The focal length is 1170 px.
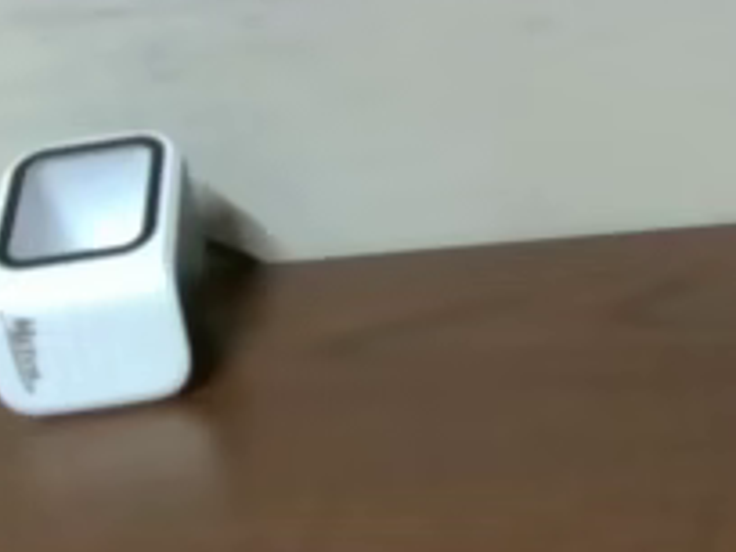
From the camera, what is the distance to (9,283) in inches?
19.88

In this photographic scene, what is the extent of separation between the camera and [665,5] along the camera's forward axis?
1.805 feet

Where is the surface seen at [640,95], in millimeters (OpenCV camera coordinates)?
(133, -87, 570)

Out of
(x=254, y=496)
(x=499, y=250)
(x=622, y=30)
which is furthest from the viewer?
(x=499, y=250)

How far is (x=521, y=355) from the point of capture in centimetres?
50.4

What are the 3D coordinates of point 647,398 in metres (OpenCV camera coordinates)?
(0.111, 0.049, 0.455)

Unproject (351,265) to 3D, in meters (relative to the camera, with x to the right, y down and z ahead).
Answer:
(-0.007, -0.005, 0.627)

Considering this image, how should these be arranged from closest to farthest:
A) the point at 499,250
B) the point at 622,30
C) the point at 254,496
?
the point at 254,496
the point at 622,30
the point at 499,250

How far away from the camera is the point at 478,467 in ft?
1.420

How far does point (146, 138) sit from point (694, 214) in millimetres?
270

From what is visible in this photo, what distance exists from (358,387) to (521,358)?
0.071 meters

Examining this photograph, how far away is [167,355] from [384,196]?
0.534 feet

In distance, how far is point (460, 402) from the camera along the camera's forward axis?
1.566ft

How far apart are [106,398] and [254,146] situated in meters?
0.166

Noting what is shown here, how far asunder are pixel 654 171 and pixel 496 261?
91 mm

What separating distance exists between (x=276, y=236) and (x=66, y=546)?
0.243 meters

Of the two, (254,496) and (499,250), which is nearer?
(254,496)

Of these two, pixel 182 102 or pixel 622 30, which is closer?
pixel 622 30

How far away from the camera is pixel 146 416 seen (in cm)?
51.3

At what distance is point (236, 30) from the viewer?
0.592 m

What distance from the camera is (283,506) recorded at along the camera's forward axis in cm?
43.0

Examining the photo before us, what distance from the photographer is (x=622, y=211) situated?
1.952 ft
